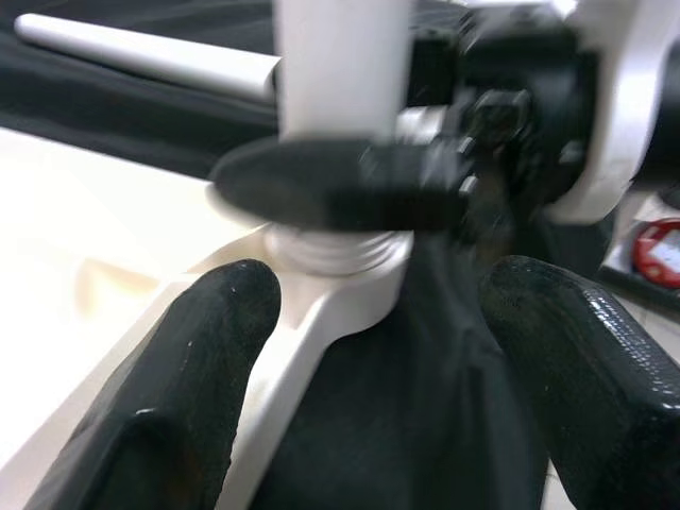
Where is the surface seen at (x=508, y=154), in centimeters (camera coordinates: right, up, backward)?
(4.2, 2.5, -11.0)

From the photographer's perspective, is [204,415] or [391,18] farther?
[391,18]

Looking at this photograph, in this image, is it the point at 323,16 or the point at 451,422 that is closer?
the point at 323,16

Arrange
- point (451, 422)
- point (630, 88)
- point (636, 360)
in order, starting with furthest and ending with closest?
point (451, 422)
point (630, 88)
point (636, 360)

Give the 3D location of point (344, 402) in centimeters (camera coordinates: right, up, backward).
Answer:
(0.0, -5.7, -16.5)

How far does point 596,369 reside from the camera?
62 millimetres

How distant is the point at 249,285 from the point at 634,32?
10.1 cm

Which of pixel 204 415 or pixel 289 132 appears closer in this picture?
pixel 204 415

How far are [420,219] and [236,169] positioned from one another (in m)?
0.053

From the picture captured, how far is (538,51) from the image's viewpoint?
0.354 ft

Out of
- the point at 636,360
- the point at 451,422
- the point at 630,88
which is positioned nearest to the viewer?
the point at 636,360

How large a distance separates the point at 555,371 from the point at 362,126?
0.078 metres

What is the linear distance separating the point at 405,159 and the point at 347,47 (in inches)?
1.35

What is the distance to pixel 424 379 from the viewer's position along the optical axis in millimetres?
171

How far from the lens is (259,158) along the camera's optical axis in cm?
11.6

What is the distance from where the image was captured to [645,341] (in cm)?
6.4

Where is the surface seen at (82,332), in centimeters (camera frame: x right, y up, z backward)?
(-10.7, -3.2, -17.5)

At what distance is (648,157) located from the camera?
0.109 meters

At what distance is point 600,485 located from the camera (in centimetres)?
6.2

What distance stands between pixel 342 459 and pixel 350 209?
0.095 m

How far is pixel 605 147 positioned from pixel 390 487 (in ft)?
0.397

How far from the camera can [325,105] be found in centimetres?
11.7

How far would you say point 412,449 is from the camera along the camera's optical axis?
0.501ft
